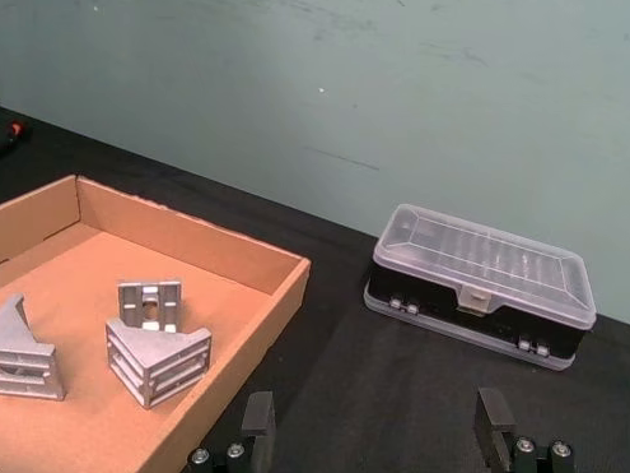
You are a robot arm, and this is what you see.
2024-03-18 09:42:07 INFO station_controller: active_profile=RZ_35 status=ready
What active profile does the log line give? RZ_35
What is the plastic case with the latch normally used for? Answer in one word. Storage
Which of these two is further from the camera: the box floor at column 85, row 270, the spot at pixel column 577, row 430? box floor at column 85, row 270
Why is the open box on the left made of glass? It isn't glass; the open box is made of cardboard.
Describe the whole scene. An open cardboard box holding some silver metal brackets sits on the left of a black surface. To the right is a closed plastic case, with a plain grey-green wall behind. Two dark gripper fingers show at the bottom edge.
